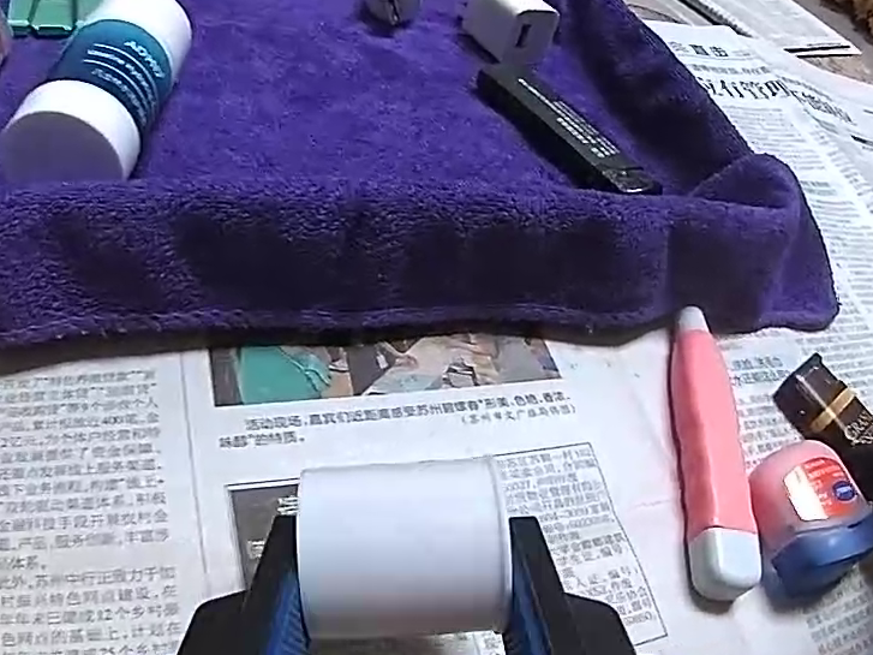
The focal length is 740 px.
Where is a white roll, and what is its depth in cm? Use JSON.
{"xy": [395, 547], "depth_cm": 10.3}
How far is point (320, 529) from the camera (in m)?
0.10
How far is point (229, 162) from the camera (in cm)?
20.4
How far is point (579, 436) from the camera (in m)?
0.17
